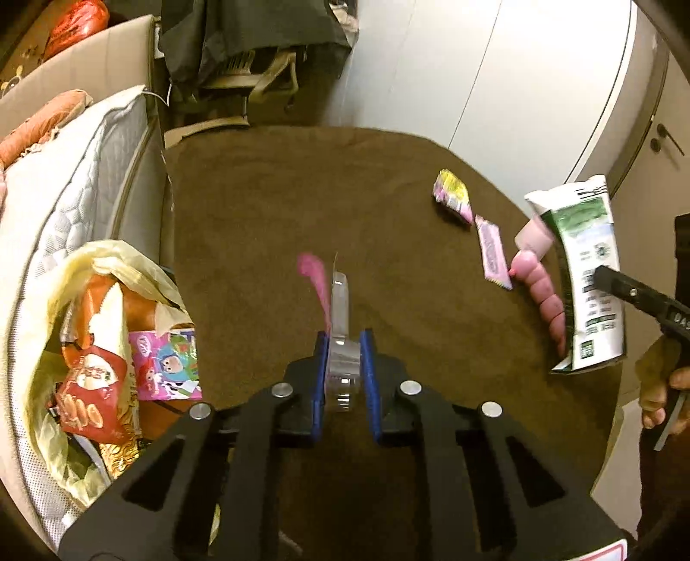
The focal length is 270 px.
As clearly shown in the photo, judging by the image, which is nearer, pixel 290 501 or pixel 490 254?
pixel 290 501

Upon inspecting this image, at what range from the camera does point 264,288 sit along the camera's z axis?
0.563 ft

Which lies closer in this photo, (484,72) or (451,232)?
(451,232)

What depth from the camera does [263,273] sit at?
179 millimetres

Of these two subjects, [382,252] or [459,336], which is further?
[382,252]

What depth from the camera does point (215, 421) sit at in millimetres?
63

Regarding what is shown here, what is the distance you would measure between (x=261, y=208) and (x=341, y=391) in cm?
17.3

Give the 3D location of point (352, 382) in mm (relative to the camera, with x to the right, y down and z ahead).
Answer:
(5, 48, 112)

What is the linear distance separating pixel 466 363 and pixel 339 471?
0.384ft

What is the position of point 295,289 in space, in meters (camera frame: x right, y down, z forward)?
(-0.032, 0.009, 0.178)

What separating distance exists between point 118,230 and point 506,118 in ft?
3.26

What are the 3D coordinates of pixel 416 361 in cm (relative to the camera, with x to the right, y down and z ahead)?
(4.9, 5.7, 16.4)

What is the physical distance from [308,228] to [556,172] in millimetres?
631

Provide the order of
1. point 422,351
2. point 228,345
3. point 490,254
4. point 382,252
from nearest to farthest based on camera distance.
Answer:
point 228,345, point 422,351, point 382,252, point 490,254

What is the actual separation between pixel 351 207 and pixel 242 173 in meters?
0.12

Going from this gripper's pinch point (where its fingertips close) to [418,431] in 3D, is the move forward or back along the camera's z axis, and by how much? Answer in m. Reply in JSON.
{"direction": "back", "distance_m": 0.070}

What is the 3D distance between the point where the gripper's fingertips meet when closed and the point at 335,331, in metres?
0.01

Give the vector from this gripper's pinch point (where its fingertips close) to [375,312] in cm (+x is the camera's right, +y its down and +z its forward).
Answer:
(2.3, -1.0, 5.2)

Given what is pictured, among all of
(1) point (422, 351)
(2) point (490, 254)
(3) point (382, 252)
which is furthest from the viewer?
(2) point (490, 254)

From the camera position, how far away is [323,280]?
0.621 ft

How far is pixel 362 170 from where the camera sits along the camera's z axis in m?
0.32

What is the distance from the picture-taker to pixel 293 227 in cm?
21.7

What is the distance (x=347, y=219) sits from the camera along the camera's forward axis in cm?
24.2

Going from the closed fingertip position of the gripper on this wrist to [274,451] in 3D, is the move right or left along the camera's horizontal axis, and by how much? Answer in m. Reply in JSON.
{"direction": "left", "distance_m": 0.017}

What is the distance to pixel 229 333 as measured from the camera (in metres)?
0.14

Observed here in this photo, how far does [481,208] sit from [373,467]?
1.216 ft

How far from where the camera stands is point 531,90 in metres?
0.41
